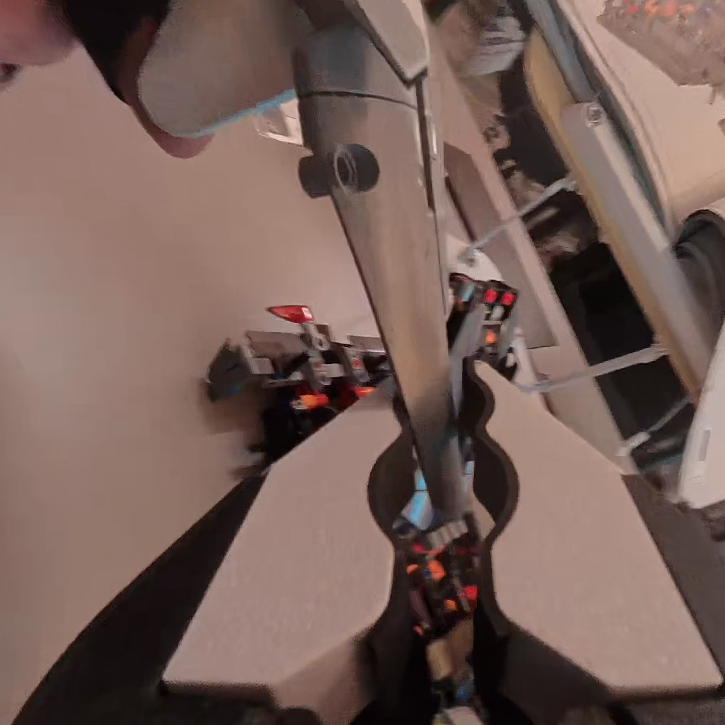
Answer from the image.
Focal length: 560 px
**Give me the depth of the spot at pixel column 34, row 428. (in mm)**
229 millimetres from the camera.

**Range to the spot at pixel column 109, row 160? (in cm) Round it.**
31 centimetres.

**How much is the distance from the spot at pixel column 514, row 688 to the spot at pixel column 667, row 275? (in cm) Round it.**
Around 35 centimetres, point to point.

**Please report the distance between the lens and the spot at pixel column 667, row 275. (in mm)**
Depth: 353 millimetres.

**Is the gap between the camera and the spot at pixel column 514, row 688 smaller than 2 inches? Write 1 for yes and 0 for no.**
0

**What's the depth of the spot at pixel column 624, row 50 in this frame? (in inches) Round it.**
Looks like 14 inches.

